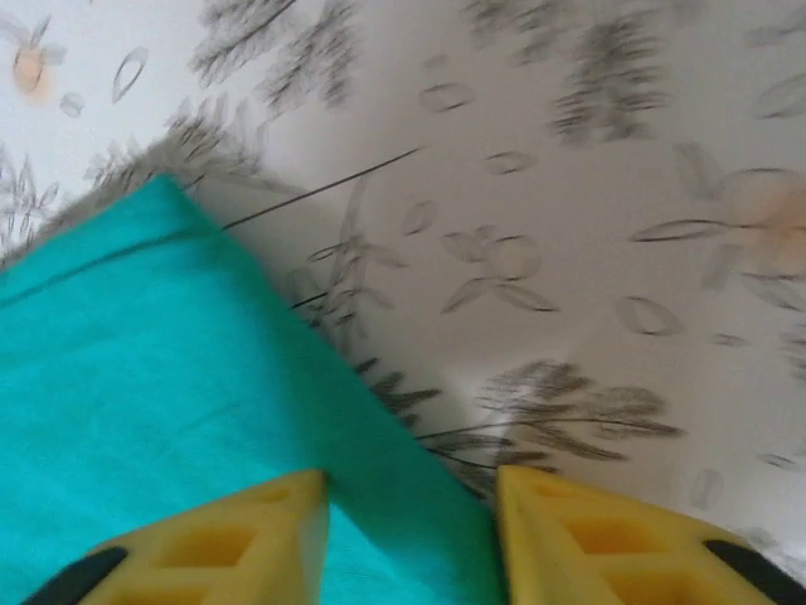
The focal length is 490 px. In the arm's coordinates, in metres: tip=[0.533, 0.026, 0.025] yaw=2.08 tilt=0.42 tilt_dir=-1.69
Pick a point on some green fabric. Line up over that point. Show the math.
Green fabric: at (166, 387)
Where the gripper would land: (413, 489)
Offset right in the image: about -0.058 m
Offset up in the image: about 0.015 m
Image right, in the arm's axes = (cos(yaw), sin(yaw)) = (cos(2.08), sin(2.08)) = (-0.487, 0.873)
Image up, in the arm's axes = (-sin(yaw), cos(yaw)) = (-0.873, -0.487)
Move = offset right * image right + offset up * image up = -0.058 * (-0.487, 0.873) + 0.015 * (-0.873, -0.487) = (0.015, -0.058) m
New position = tip + move = (0.533, 0.026) + (0.015, -0.058) = (0.548, -0.032) m
Distance to move = sqrt(0.015^2 + (-0.058)^2) = 0.060 m
Lined up before moving (within 0.02 m)? 0.060 >= 0.02, so no
